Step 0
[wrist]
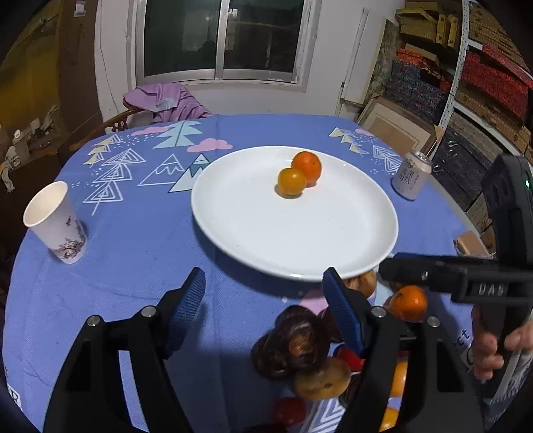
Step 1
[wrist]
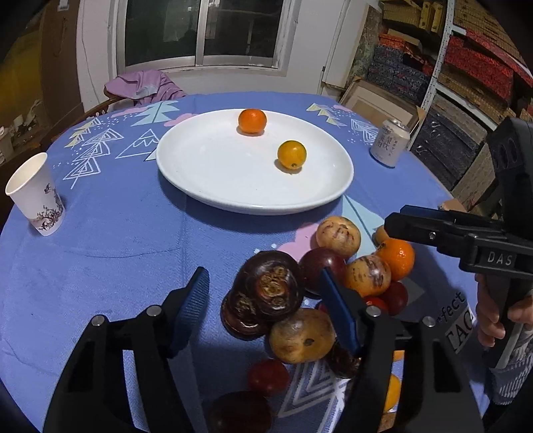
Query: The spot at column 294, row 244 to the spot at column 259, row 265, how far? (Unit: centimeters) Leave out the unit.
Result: 9
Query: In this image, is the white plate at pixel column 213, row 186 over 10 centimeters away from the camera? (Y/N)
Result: Y
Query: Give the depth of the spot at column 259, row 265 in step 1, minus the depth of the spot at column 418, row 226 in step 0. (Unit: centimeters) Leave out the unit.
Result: -17
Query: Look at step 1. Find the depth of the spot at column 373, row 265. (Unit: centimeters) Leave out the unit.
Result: 14
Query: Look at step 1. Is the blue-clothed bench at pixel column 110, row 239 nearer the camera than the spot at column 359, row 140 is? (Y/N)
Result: Y
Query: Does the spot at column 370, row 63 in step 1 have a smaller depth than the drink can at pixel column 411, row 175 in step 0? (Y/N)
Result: N
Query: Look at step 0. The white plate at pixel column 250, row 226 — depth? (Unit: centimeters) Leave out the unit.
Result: 24
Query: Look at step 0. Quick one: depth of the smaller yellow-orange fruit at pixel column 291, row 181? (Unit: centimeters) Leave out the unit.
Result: 26
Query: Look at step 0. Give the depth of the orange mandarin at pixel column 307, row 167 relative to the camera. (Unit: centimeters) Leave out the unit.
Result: 27
